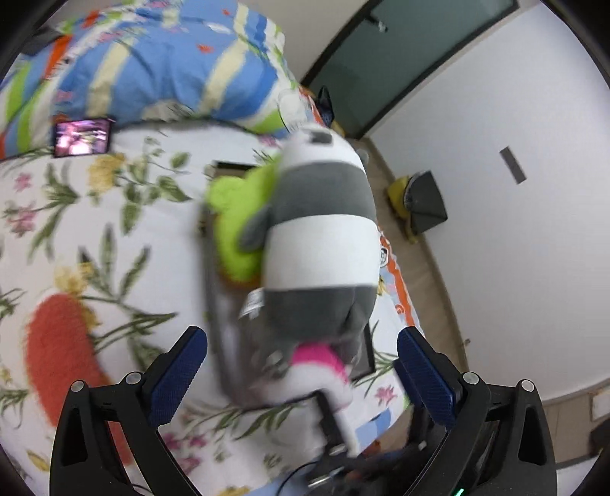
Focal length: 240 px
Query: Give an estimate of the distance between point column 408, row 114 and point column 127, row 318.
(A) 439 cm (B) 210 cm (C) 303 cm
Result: B
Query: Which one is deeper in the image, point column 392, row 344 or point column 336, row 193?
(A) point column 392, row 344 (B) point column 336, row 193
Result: A
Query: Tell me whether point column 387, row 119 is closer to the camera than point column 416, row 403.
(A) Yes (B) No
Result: B
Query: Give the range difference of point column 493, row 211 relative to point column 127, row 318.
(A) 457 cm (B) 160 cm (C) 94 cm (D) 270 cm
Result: C
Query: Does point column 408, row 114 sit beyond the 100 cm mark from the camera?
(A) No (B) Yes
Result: B
